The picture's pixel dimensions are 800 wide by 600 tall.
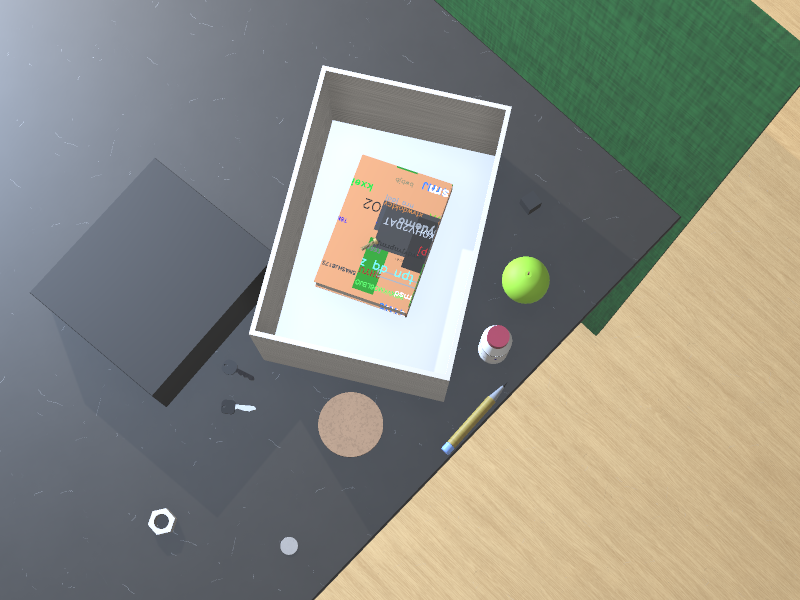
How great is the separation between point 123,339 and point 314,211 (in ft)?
1.10

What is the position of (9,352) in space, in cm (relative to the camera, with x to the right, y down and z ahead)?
(-55.1, 7.4, 159.0)

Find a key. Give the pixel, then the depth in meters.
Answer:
(233, 407), 1.568 meters

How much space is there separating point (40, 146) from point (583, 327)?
1.29m

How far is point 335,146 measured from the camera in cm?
166.4

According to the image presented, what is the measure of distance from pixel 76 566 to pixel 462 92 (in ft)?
2.86

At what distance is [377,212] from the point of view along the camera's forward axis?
1611 mm

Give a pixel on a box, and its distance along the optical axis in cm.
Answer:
(157, 281), 151.6 cm

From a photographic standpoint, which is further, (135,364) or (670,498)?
(670,498)

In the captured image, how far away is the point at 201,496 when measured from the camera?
1.54 metres

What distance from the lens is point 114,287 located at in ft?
4.97

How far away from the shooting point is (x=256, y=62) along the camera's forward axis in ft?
5.58

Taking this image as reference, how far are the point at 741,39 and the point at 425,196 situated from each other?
0.52 metres

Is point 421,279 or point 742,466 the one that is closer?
point 421,279

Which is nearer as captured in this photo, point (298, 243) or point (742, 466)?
point (298, 243)

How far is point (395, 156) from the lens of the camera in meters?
1.66

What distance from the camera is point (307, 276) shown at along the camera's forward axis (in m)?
1.62

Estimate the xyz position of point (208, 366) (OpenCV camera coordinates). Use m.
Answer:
(-0.270, 0.094, 1.586)

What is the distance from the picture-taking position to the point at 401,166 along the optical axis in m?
1.66
